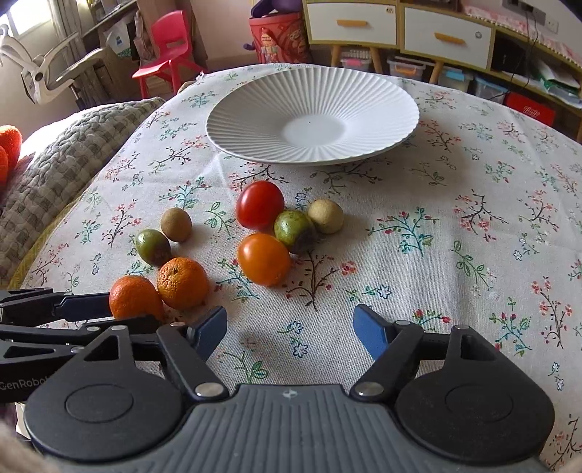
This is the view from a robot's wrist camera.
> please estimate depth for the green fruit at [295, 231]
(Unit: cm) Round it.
~17 centimetres
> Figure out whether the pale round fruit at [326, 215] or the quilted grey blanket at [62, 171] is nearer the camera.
The pale round fruit
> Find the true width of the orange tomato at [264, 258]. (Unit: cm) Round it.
~4 centimetres
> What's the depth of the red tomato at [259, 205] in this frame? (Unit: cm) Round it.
~19 centimetres
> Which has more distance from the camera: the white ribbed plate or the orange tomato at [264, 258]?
The white ribbed plate
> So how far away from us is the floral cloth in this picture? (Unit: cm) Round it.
~18 centimetres
